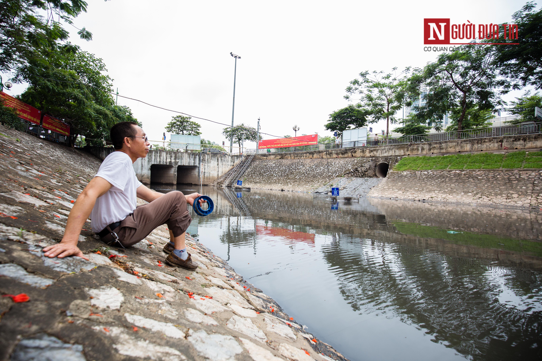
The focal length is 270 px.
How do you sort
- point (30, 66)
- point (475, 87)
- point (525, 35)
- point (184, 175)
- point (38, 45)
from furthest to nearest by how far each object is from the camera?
point (184, 175) → point (475, 87) → point (525, 35) → point (30, 66) → point (38, 45)

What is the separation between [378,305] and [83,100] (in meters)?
21.2

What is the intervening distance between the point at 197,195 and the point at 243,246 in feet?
8.12

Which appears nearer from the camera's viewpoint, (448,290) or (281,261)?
(448,290)

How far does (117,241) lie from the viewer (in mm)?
2289

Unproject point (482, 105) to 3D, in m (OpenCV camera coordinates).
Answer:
(16.87, -5.98, 21.22)

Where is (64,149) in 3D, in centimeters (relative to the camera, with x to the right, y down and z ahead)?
(-1451, -219, 1872)

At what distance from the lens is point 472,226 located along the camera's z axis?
7.20 metres

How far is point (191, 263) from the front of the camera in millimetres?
2754

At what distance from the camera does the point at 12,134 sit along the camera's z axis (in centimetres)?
977

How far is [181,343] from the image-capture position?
136 centimetres

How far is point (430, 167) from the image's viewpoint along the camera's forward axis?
18141 millimetres

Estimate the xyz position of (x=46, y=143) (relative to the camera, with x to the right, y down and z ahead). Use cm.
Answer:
(-1356, -225, 1612)

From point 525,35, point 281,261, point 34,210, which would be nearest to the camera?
point 34,210

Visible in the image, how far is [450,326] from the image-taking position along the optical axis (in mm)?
2461

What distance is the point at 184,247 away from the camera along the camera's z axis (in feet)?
8.74

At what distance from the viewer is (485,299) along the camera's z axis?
116 inches

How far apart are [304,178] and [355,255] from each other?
65.7 ft

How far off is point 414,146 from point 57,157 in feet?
73.6

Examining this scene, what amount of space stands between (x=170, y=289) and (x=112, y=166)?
104cm

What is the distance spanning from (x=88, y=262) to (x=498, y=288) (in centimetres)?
430

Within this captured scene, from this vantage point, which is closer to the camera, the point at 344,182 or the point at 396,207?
the point at 396,207

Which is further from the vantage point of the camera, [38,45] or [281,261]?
[38,45]
